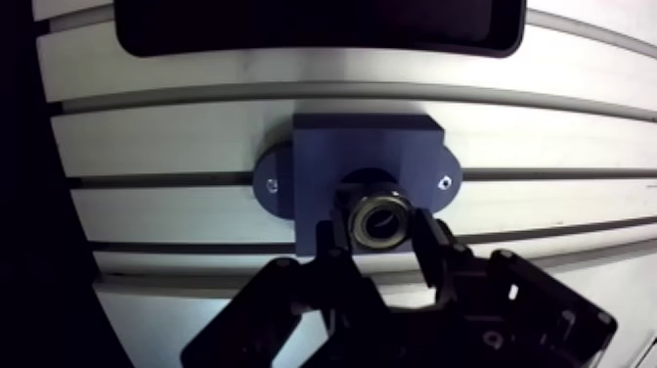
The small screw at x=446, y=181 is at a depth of 0.209 m.
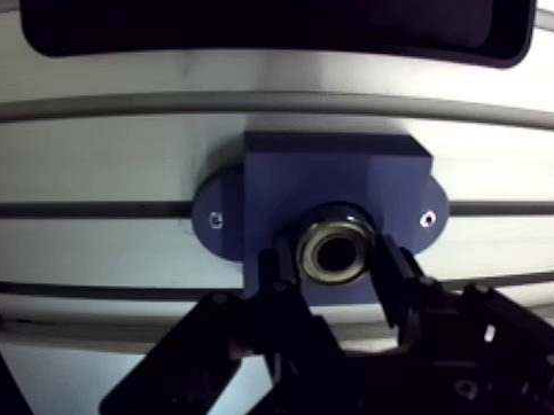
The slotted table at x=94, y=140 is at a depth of 0.177 m.
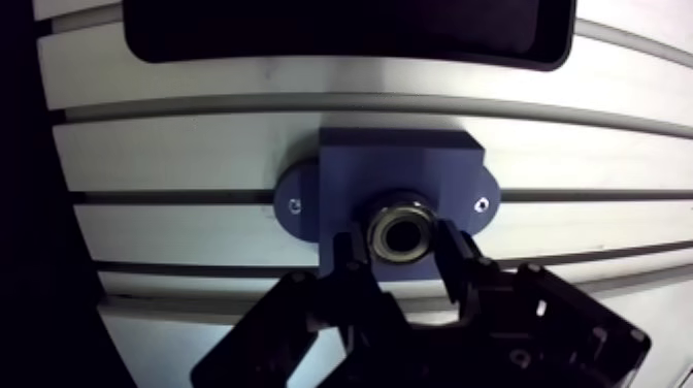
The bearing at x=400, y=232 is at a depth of 0.177 m.
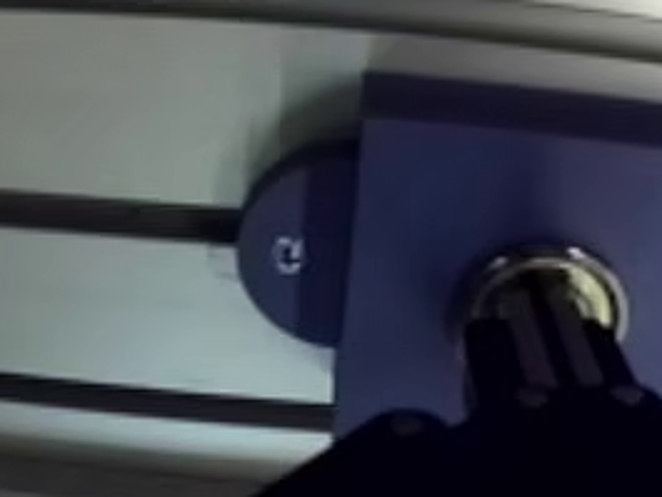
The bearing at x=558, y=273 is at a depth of 0.176 m.
